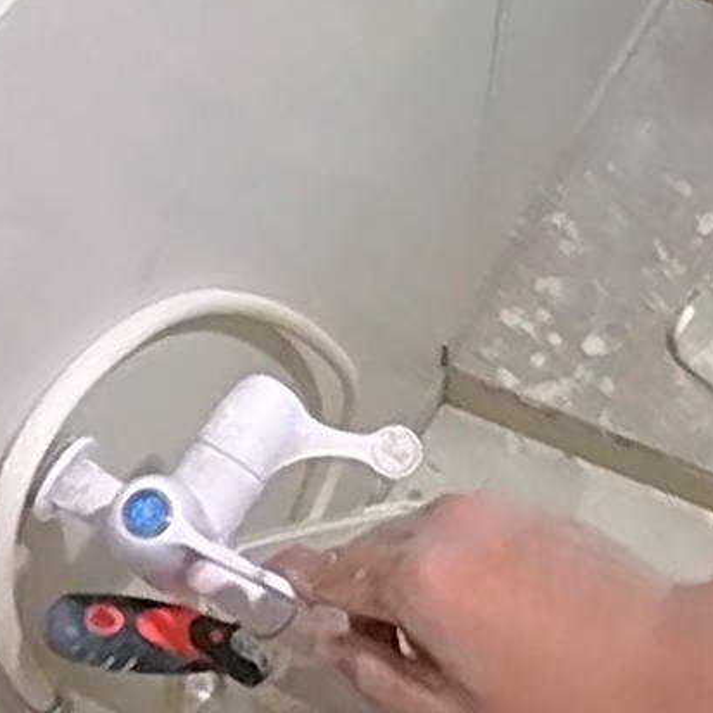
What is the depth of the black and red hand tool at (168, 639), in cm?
56.7
